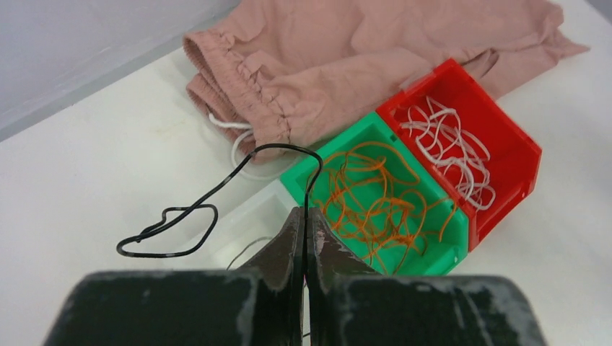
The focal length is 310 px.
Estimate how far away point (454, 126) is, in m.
0.377
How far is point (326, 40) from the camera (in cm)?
40.5
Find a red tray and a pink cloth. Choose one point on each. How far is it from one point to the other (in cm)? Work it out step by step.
Red tray: pixel (449, 86), depth ≈ 35.8 cm
Pink cloth: pixel (289, 64), depth ≈ 38.8 cm
Difference in the image plane ≈ 18.9 cm
Depth difference = 38.8 − 35.8 = 3.0 cm
Total distance = √(difference in the image plane² + depth difference²) = √(18.9² + 3.0²) = 19.1 cm
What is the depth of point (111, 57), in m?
0.378
